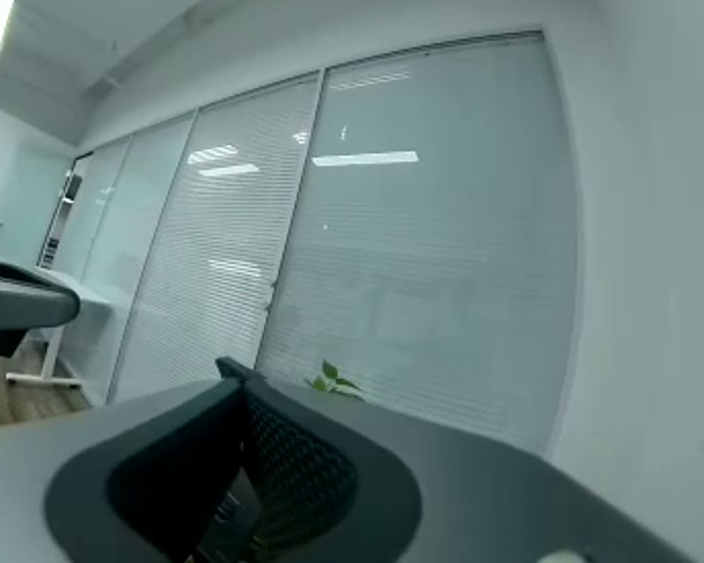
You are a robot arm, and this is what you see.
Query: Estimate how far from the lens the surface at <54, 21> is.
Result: around 1.69 m
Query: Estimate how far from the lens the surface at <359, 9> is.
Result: around 1.56 m
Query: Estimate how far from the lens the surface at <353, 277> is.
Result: around 1.34 m
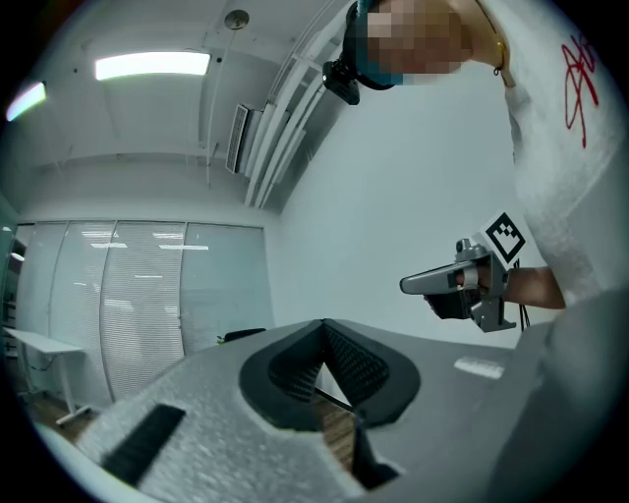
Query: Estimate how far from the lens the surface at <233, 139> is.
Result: around 1.48 m
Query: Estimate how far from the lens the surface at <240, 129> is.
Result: around 1.35 m
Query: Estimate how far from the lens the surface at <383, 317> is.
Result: around 0.90 m
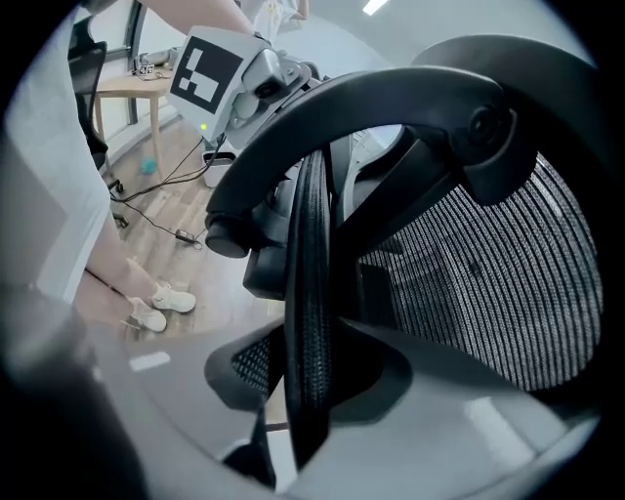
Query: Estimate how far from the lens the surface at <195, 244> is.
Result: around 0.89 m
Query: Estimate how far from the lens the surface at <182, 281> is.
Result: around 0.75 m
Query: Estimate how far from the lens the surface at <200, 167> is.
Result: around 1.14 m
